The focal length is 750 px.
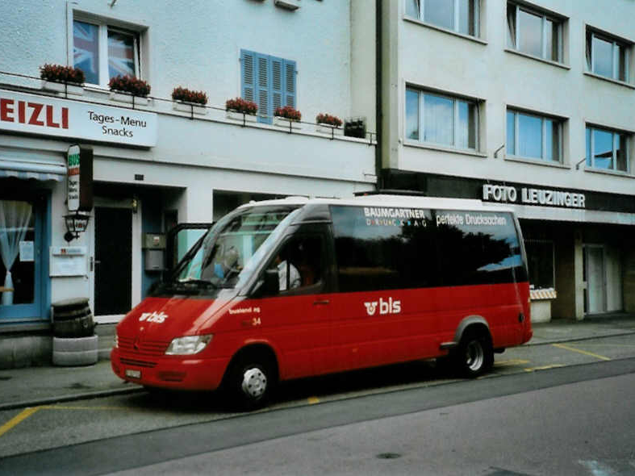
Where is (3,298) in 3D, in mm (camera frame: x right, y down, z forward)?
(-5167, 990, 12360)

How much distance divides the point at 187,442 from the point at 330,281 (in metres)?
3.37

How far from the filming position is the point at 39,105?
1212cm

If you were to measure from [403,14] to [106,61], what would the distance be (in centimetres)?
777

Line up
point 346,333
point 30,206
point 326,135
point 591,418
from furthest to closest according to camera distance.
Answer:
point 326,135 → point 30,206 → point 346,333 → point 591,418

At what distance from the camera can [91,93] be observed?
12967 mm

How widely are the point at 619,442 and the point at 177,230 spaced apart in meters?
7.46

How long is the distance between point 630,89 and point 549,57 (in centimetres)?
479

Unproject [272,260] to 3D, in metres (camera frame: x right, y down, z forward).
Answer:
(-0.57, 0.29, 9.46)

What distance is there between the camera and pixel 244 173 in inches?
598

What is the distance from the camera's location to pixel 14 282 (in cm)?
1252

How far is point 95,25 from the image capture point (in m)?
13.8

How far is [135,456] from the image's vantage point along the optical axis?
686 cm

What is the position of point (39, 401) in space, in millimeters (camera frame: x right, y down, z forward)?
(-3503, 2062, 9472)

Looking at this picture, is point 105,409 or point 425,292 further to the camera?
point 425,292

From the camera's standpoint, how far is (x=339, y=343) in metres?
10.1

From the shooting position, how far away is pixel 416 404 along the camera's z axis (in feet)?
31.0

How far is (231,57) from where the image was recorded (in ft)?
50.8

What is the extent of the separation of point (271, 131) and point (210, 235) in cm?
572

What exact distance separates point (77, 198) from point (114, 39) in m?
3.56

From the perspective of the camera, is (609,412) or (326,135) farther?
(326,135)

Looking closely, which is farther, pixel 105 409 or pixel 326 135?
pixel 326 135

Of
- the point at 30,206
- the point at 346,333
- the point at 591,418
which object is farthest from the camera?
the point at 30,206
